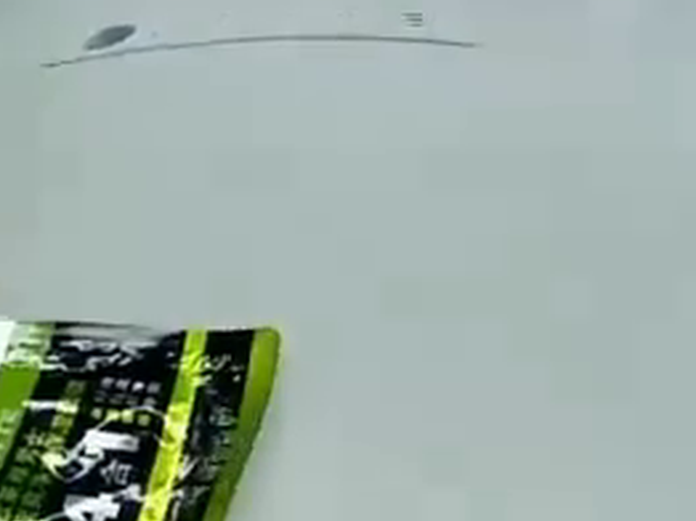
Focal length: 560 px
### Compared with the spot at pixel column 556, row 187, is the spot at pixel column 402, row 291 closer to the camera? Yes or no?
Yes

### Compared with the spot at pixel column 51, row 33, is the spot at pixel column 237, row 158 closer to the camera? Yes or no?
Yes

### Compared with the spot at pixel column 330, row 296, is the spot at pixel column 41, row 495 closer to the camera? Yes or no?
Yes

### i need the depth for the spot at pixel column 81, row 299
Measure in cm. Digits only.
18.4

### If I drew a straight line from the spot at pixel column 81, row 299 to the spot at pixel column 41, row 495, how long would it be in cm? Digits only.
7.8

### How far would I have to move to get from the spot at pixel column 556, row 187 to the spot at pixel column 402, row 291 in a straight line in cm? Digits only.
9.5

